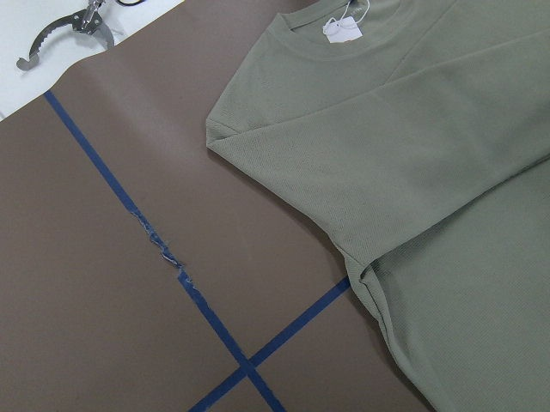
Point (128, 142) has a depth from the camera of 45.9 cm.
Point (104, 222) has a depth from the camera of 43.1 cm.
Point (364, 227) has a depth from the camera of 40.3 cm.
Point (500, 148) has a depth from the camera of 43.0 cm.
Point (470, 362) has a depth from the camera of 37.0 cm.
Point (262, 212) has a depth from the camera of 42.6 cm.
